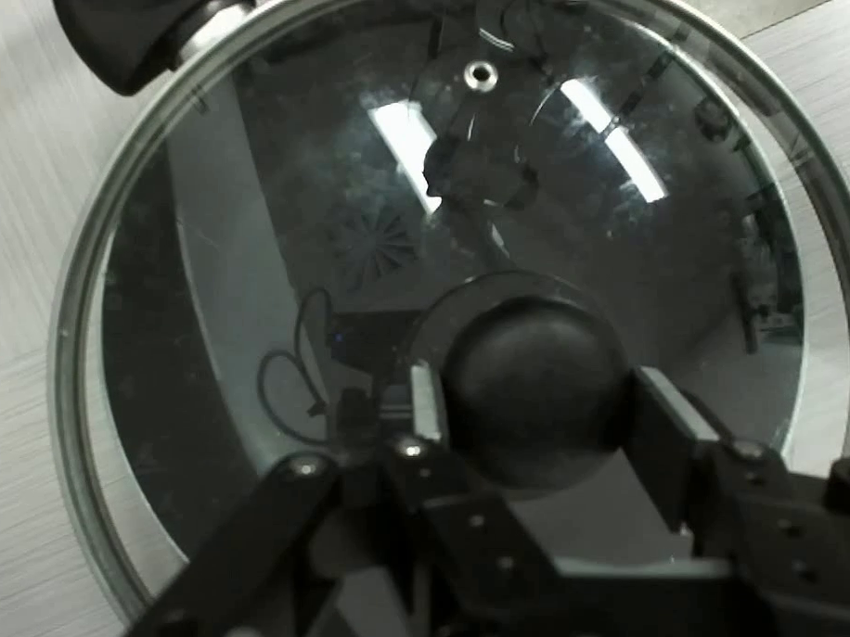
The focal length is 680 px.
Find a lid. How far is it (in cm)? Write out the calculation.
Location: (411, 160)
Endpoints: (54, 341), (840, 174)
Apparent size = sqrt((840 - 54)^2 + (341 - 174)^2) = 804 px
Actual size: about 25.0 cm
Distance from the camera = focal length * actual size / apparent size = 680 * 25.0 / 804 = 21.1 cm
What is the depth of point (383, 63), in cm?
20.9
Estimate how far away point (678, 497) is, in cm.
13.8
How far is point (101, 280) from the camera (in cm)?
20.7
